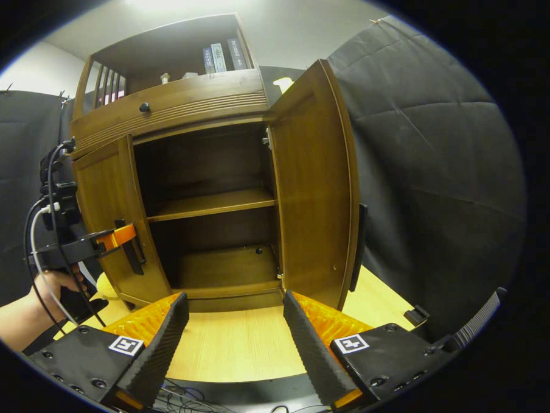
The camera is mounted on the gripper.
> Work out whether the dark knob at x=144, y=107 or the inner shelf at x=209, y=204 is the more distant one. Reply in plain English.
I think the inner shelf.
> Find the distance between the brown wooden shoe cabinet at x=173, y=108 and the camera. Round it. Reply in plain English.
The brown wooden shoe cabinet at x=173, y=108 sits about 35 cm away.
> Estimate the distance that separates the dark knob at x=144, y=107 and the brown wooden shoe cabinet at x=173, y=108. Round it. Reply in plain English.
About 7 cm, straight-line.
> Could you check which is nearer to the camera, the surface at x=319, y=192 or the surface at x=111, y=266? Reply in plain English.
Pretty sure it's the surface at x=319, y=192.
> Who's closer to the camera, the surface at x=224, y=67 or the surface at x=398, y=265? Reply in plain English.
It's the surface at x=224, y=67.
